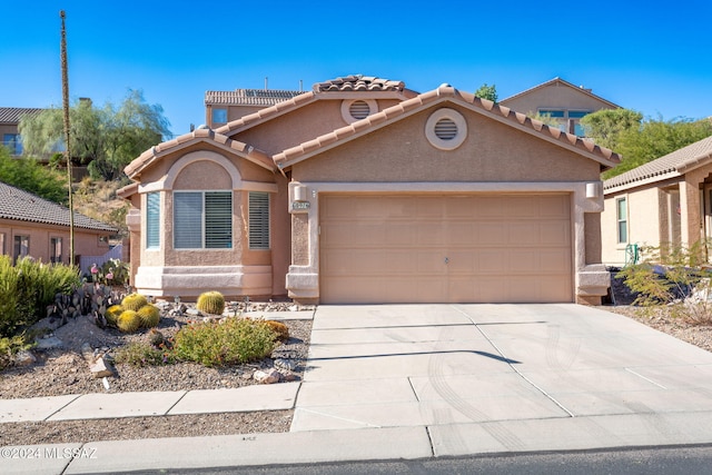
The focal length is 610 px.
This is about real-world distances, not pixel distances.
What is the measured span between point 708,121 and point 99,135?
1598 inches

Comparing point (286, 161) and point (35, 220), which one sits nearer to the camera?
point (286, 161)

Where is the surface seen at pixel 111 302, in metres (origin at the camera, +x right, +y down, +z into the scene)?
(-4.46, 1.18, 11.09)

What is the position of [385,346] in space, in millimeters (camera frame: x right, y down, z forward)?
(447, 1653, 9211)

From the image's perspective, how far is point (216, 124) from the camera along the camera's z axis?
46875 mm

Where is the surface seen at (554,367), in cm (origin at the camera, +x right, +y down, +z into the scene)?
(260, 170, 794)

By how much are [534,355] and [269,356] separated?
12.2 ft

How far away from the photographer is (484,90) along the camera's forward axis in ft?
176

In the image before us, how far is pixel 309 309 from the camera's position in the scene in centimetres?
1230

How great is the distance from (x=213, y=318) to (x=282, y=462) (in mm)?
6050

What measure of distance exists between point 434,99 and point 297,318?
5.22m

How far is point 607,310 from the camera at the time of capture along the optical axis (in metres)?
11.9

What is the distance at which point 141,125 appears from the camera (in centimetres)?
4650

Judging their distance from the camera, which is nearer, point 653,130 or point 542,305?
point 542,305

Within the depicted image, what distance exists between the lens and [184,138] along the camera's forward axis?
13281 mm

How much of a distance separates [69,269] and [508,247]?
340 inches

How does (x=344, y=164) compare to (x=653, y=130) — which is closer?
(x=344, y=164)

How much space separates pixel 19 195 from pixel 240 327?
924 inches

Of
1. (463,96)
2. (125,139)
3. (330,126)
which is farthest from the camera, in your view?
(125,139)

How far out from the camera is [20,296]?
9.71m

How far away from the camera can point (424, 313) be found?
1172 centimetres

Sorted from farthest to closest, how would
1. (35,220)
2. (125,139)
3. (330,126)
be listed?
(125,139) > (35,220) > (330,126)

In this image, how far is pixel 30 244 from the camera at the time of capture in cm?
2530
